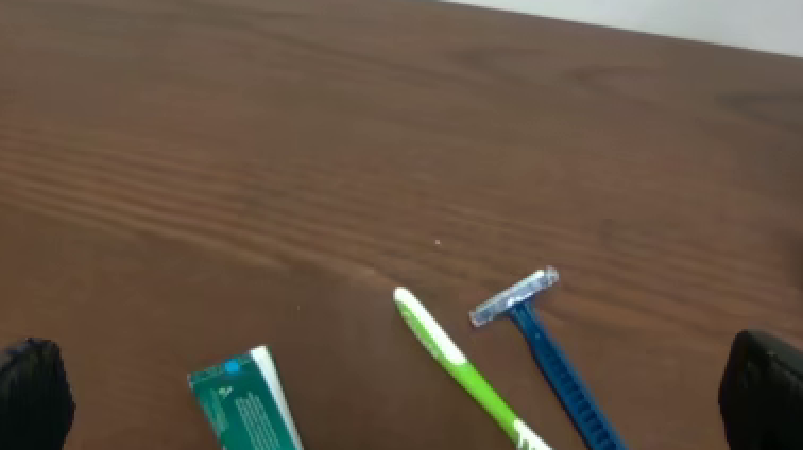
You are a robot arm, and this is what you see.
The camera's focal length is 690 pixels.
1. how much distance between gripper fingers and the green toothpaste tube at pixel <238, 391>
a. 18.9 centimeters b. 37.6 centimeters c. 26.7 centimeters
a. 18.9 centimeters
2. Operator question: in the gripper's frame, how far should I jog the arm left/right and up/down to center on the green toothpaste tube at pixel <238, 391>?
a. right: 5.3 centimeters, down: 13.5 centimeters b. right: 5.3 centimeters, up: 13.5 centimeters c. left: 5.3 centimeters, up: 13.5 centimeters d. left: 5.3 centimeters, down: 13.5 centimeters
d. left: 5.3 centimeters, down: 13.5 centimeters
